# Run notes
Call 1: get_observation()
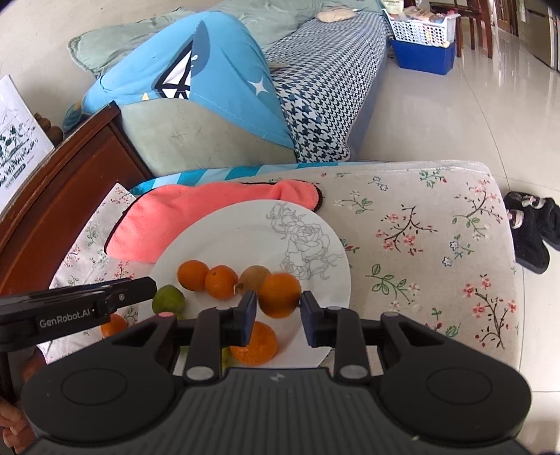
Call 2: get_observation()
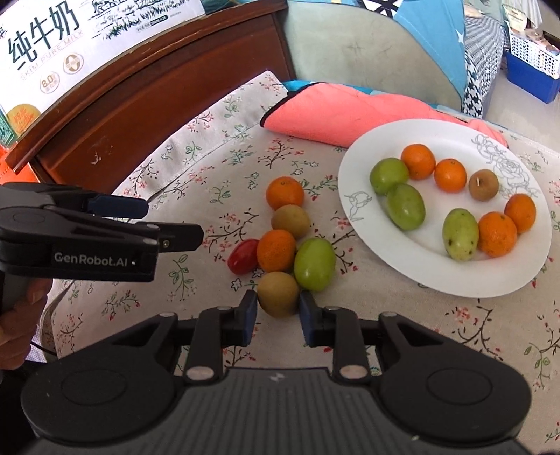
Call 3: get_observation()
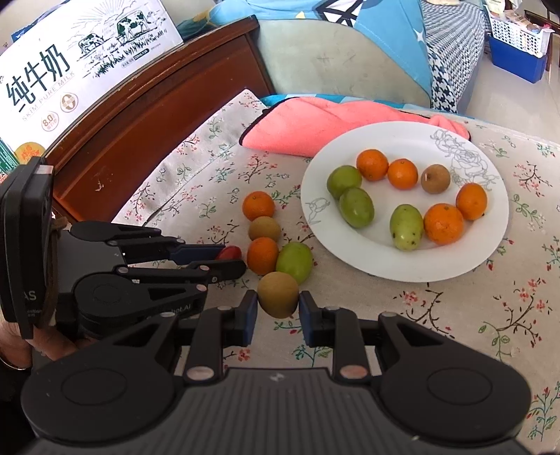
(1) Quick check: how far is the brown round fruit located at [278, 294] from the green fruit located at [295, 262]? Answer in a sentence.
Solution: The distance separating the brown round fruit located at [278, 294] and the green fruit located at [295, 262] is roughly 2.6 inches.
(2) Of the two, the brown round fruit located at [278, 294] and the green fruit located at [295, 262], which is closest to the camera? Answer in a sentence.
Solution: For the brown round fruit located at [278, 294] versus the green fruit located at [295, 262], closer to the camera is the brown round fruit.
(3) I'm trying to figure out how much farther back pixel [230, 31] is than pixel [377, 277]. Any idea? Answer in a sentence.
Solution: Pixel [230, 31] is farther from the camera than pixel [377, 277] by 6.4 inches.
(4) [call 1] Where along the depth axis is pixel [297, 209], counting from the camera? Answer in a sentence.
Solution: Pixel [297, 209] lies at roughly 9.9 inches from the camera.
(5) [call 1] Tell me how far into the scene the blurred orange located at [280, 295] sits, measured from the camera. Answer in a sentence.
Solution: The blurred orange located at [280, 295] sits 5.4 inches from the camera.
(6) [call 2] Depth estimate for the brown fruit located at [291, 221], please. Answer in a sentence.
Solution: The z-distance from the camera to the brown fruit located at [291, 221] is 7.6 inches.
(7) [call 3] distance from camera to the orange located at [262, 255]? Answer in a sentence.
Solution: The camera sees the orange located at [262, 255] at a depth of 8.4 inches.
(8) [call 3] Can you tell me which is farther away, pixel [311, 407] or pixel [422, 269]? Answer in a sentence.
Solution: Between pixel [311, 407] and pixel [422, 269], the object deeper in the scene is pixel [422, 269].
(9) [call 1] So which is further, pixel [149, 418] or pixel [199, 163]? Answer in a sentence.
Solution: Looking at pixel [149, 418] and pixel [199, 163], the one further back is pixel [199, 163].
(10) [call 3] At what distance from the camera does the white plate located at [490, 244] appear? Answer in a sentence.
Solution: The depth of the white plate located at [490, 244] is 6.0 inches.
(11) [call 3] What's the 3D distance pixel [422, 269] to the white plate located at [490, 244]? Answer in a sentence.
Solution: Between pixel [422, 269] and the white plate located at [490, 244], the distance is 2.6 inches.
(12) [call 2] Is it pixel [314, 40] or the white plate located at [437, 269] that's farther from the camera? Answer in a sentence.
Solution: When pixel [314, 40] and the white plate located at [437, 269] are compared by camera distance, the farther is pixel [314, 40].
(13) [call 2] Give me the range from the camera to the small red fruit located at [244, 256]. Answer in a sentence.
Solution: The small red fruit located at [244, 256] has a depth from the camera of 7.5 inches.
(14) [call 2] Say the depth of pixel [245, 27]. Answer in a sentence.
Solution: Looking through the camera, pixel [245, 27] is about 12.7 inches away.
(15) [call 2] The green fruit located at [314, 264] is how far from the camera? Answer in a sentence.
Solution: From where the picture was taken, the green fruit located at [314, 264] is about 6.4 inches away.
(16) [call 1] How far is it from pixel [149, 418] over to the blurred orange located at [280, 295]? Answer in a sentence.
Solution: The vector from pixel [149, 418] to the blurred orange located at [280, 295] has a length of 4.0 inches.
